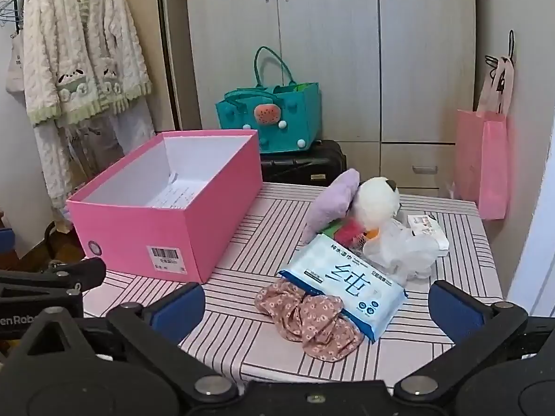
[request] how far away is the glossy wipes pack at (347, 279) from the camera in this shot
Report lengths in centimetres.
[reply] roughly 36 centimetres
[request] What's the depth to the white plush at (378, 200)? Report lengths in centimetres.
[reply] roughly 47 centimetres
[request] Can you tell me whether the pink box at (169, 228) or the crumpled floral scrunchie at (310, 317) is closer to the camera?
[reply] the crumpled floral scrunchie
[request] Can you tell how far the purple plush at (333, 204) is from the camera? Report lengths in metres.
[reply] roughly 0.43 metres
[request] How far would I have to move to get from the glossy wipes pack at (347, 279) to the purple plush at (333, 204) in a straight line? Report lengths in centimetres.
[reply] roughly 11 centimetres
